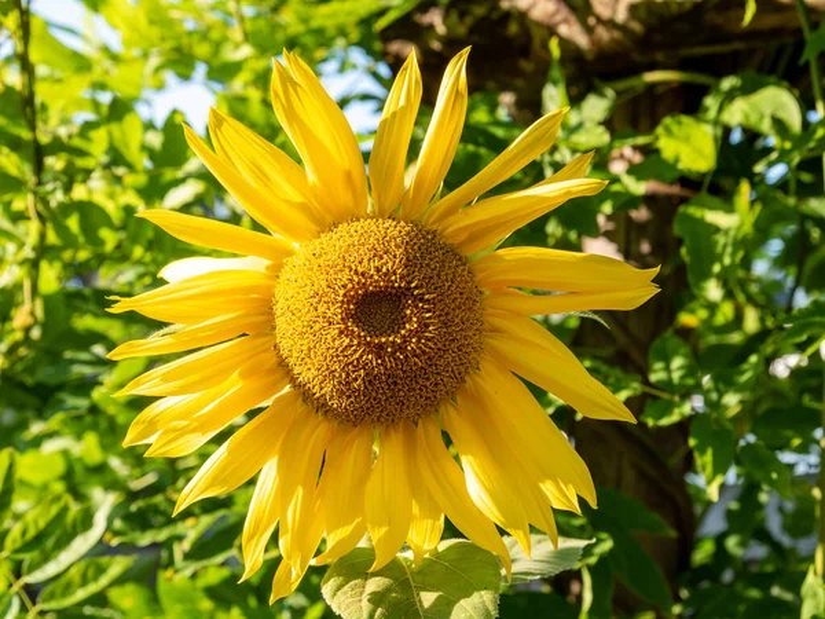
<question>How far do you reckon the green leaf located at x=707, y=244 is from the sunflower head located at x=374, y=336?</question>
<answer>Close to 210mm.</answer>
<question>How far do you reckon the flower disc florets located at x=378, y=321 is from the yellow petal located at x=558, y=271?</question>
<answer>Close to 83mm.</answer>
<question>Along the viewing direction, how far away is the yellow petal located at x=558, y=271?</question>
<answer>The yellow petal located at x=558, y=271 sits about 528mm away.</answer>
<question>The sunflower head located at x=374, y=336 width?</question>
<answer>The sunflower head located at x=374, y=336: about 216mm.</answer>
<question>How long is the yellow petal located at x=558, y=271 please?</question>
<answer>It's about 75mm long.</answer>
<question>How wide must the gripper open to fit around the yellow petal located at x=558, y=271?</question>
<answer>Around 17mm across.</answer>
<question>Can you estimate how long the green leaf located at x=707, y=244 is?</question>
<answer>Around 55mm, longest side.</answer>
<question>the flower disc florets, width</question>
<answer>About 87mm, judging by the image.</answer>
